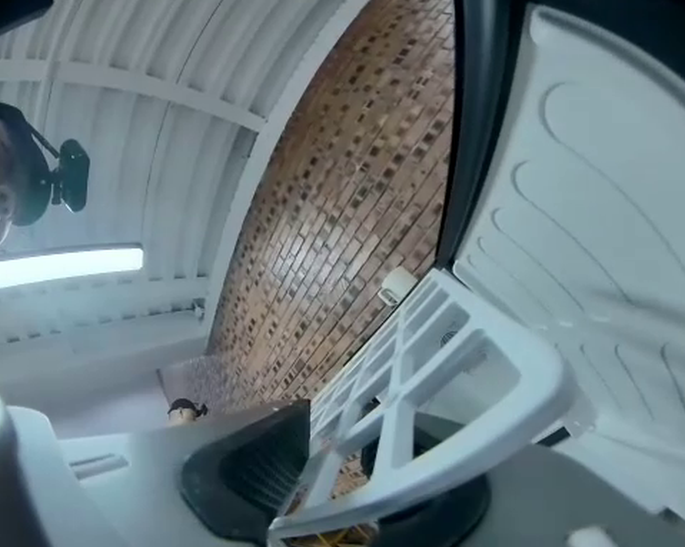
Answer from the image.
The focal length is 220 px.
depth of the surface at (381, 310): 879 millimetres
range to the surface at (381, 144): 852 millimetres
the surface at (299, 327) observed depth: 1156 millimetres
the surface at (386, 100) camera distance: 822 millimetres
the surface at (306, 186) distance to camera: 1091 millimetres
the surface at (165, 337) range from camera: 1660 millimetres
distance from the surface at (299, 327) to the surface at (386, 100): 1193 millimetres
